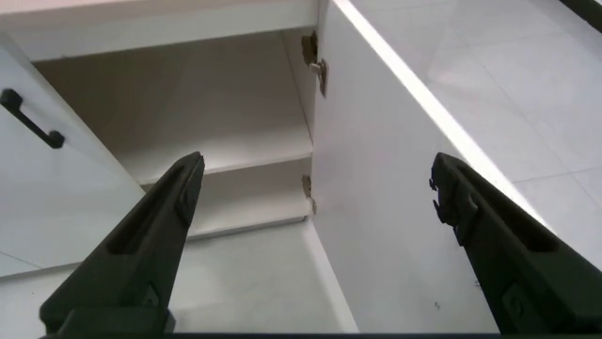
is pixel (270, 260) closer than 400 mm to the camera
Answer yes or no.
No
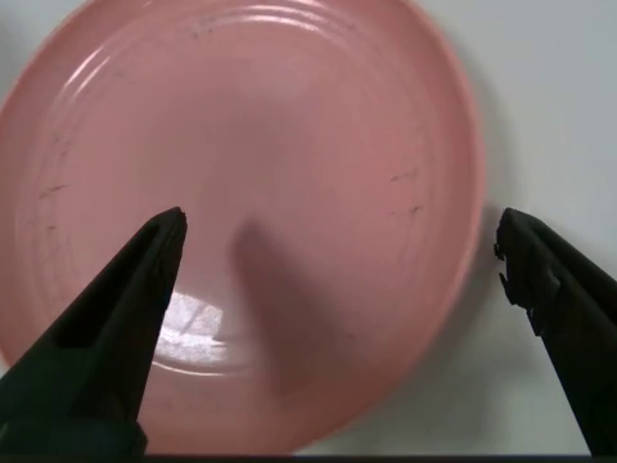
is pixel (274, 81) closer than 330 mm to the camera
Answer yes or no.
Yes
